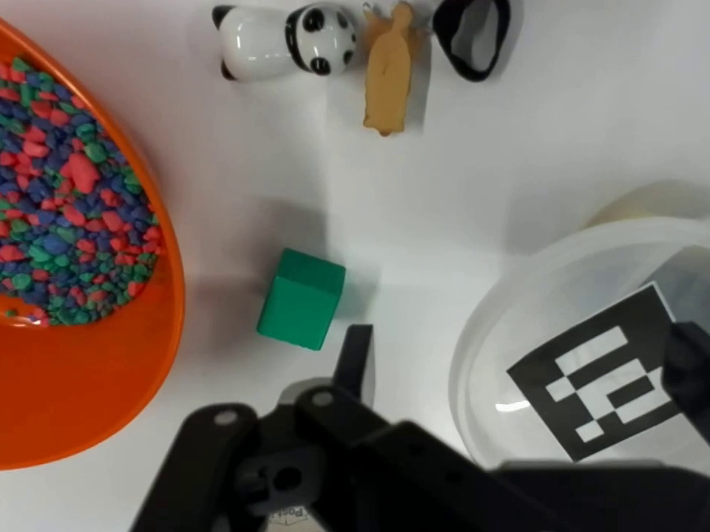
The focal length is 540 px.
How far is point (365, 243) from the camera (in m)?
0.248
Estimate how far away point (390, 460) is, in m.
0.088
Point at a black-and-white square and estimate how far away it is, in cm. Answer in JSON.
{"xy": [598, 374], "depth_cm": 19.7}
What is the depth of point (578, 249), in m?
0.176
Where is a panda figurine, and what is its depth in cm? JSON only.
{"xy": [261, 44], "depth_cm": 19.9}
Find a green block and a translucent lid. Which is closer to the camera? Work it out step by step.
Green block: pixel (302, 301), depth ≈ 22.5 cm
Translucent lid: pixel (565, 295), depth ≈ 18.5 cm
Compare the depths: 18.5 < 22.5
Closer: translucent lid
